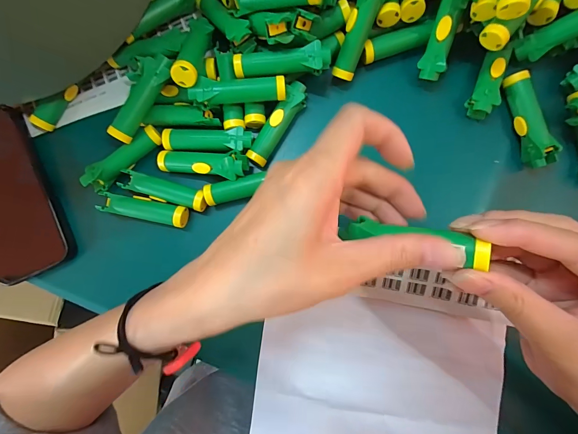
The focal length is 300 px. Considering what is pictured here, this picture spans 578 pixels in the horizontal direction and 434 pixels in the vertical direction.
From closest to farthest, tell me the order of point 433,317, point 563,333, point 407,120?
point 563,333, point 433,317, point 407,120

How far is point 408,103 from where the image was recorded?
0.945ft

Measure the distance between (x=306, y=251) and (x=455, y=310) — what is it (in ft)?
0.600

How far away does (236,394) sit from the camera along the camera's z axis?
32.2 centimetres

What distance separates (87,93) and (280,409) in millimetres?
351

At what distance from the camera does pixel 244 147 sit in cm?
27.0

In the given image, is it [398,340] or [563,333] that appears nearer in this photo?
[563,333]

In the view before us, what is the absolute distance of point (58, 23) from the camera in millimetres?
221

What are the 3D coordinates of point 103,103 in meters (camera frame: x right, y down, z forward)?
(-0.184, -0.113, 0.301)

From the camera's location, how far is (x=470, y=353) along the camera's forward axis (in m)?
0.258

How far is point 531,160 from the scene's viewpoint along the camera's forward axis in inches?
10.14

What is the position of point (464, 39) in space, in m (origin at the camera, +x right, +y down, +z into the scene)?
(0.156, -0.159, 0.270)

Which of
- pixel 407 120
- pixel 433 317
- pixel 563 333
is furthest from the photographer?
pixel 407 120

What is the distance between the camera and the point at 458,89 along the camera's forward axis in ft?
0.895

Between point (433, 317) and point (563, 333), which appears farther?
point (433, 317)

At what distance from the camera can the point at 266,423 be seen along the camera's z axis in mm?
272

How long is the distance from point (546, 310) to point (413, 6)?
0.239m

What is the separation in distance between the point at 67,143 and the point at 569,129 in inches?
18.57

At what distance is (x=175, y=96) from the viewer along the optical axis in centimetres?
27.7

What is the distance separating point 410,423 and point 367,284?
12.6 centimetres

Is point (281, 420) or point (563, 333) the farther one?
point (281, 420)

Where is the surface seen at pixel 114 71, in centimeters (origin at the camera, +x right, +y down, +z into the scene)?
(-17.3, -14.4, 30.0)

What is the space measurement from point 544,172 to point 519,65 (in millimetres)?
97
